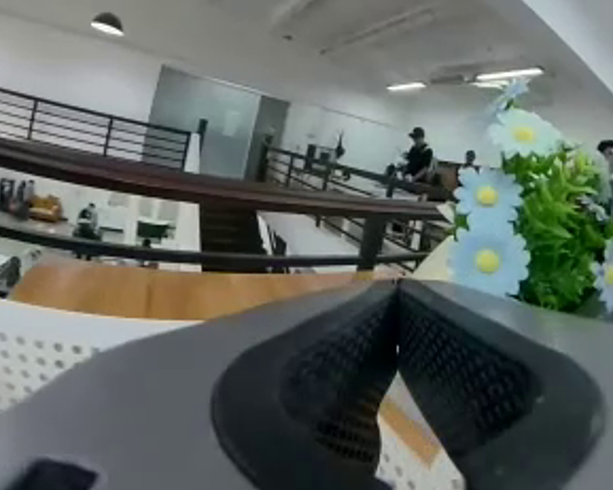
Compute the depth of point (571, 18) in camera coordinates. Measure in centimetres.
Answer:
Around 129 centimeters
Can you tell me whether point (380, 236) or point (446, 35) is closer to the camera?
Answer:
Point (380, 236)
Estimate how far from the lens point (478, 26) is. Measure in centimetres.
Answer:
Around 345 centimeters
Please tell me the depth of point (272, 200) as seen from the camera. Measure in centimetres.
Answer:
Around 99 centimeters
What's the distance from my viewpoint to point (334, 71), in centimetres?
Answer:
Around 610 centimeters
